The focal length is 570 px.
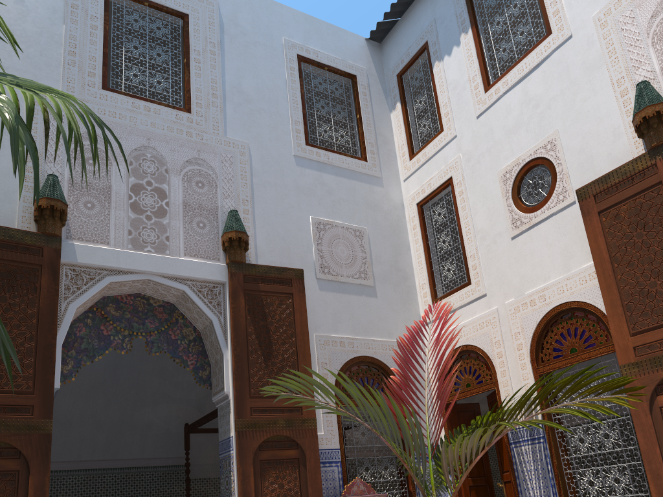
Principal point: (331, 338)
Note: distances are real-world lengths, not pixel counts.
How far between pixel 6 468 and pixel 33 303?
3.08 feet

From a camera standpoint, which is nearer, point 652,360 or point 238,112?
point 652,360

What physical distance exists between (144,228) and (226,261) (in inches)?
23.7

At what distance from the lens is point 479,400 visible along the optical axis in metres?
7.39

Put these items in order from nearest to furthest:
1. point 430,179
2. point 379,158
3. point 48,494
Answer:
point 48,494
point 430,179
point 379,158

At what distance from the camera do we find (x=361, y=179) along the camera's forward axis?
5069 millimetres

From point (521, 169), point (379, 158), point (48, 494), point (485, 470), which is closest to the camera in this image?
point (48, 494)

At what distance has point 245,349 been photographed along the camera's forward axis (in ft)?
12.7

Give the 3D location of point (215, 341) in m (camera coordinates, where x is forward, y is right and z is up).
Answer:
(3.95, -0.81, -0.02)

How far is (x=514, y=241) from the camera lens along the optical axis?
4.08 m

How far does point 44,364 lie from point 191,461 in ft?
10.3

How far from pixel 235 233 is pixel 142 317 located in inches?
34.7

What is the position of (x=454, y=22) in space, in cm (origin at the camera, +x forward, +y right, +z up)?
(483, 104, 269)

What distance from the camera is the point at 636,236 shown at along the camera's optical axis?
3.20 meters

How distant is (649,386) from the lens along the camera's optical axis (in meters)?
3.06

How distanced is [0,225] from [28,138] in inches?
55.0

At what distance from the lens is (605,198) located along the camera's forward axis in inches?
133

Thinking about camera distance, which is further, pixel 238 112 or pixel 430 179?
pixel 430 179

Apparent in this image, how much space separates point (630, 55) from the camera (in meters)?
3.40

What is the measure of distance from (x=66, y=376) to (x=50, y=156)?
4.69 feet

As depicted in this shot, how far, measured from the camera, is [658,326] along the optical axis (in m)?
3.06

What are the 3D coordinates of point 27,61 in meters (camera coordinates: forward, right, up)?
(3.80, -2.04, 1.86)

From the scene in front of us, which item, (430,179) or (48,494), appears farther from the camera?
(430,179)
